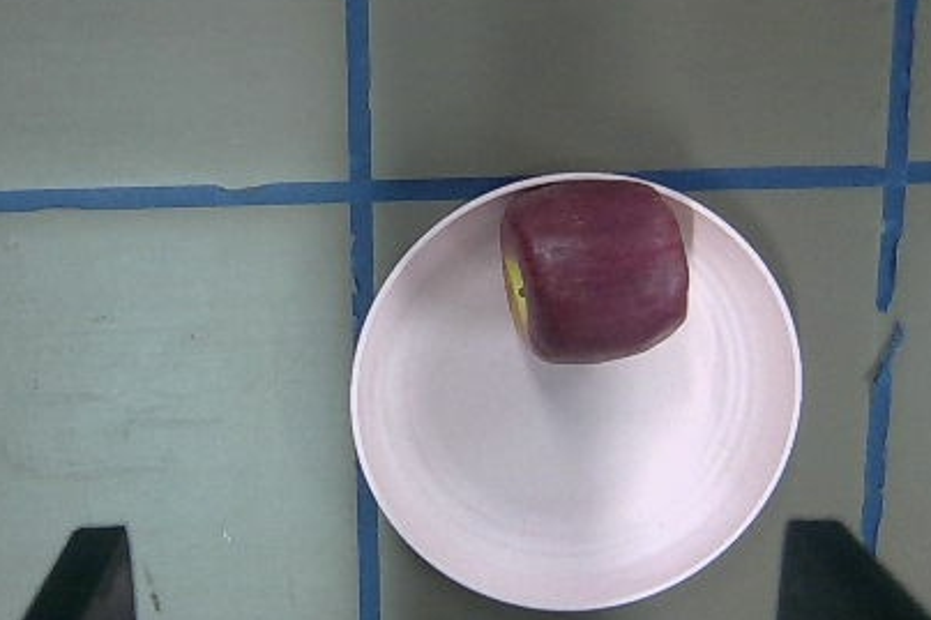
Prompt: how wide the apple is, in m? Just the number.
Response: 0.072

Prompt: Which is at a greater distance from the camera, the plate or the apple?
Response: plate

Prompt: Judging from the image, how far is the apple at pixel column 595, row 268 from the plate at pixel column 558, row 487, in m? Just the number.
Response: 0.139

